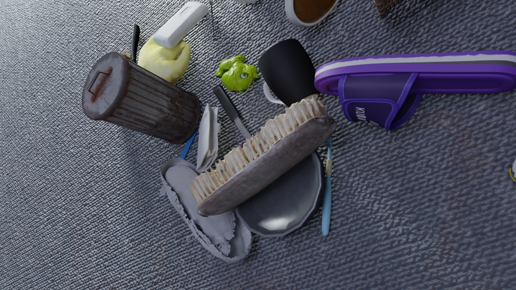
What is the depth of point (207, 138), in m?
0.70
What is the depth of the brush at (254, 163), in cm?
57.2
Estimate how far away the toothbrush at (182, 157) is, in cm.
78.6
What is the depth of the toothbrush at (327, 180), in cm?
58.8
